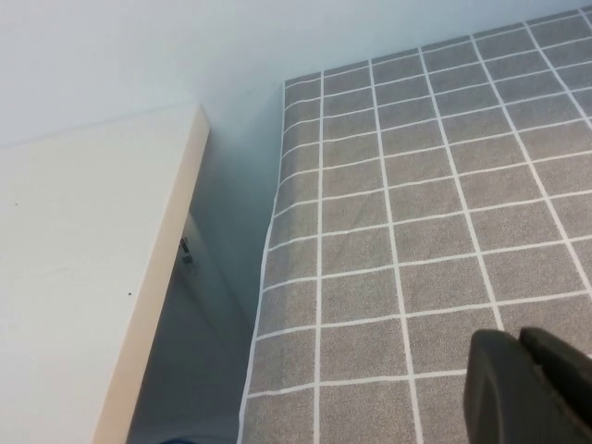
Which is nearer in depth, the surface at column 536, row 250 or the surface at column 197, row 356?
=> surface at column 536, row 250
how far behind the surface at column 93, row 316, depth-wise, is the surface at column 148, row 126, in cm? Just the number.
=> 22.0
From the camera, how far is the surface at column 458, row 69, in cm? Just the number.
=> 53.0
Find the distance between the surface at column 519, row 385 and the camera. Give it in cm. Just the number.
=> 8.7
